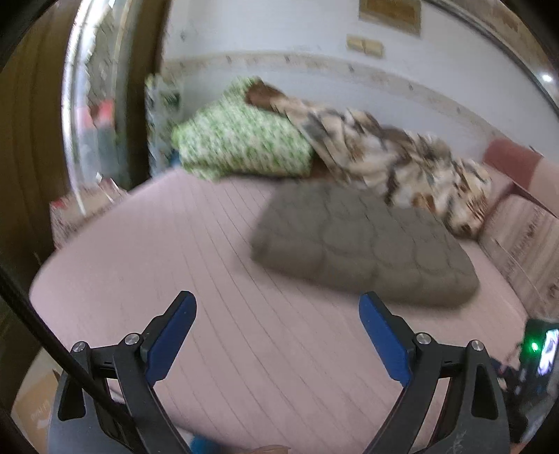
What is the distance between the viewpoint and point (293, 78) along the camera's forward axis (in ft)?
2.688

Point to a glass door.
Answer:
(94, 122)

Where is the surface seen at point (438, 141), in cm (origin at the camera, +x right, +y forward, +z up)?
(72.1, 70.4, 41.2)

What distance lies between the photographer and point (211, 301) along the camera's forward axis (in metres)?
0.331

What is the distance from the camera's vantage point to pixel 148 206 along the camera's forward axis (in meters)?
0.554

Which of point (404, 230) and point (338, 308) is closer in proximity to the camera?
point (338, 308)

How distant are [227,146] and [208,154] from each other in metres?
0.082

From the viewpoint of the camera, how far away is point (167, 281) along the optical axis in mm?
345

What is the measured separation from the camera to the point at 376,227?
0.416 m

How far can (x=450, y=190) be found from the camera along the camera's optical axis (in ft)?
2.112

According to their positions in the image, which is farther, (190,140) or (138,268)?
(190,140)

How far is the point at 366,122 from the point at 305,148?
1.172 feet

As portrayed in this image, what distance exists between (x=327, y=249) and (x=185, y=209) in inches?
16.38

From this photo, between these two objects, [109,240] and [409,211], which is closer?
[109,240]

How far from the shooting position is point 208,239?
470mm

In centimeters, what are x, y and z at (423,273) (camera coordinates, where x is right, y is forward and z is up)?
(28.1, 34.0, -7.8)

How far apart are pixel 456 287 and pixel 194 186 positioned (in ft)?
2.629

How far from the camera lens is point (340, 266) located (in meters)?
0.353
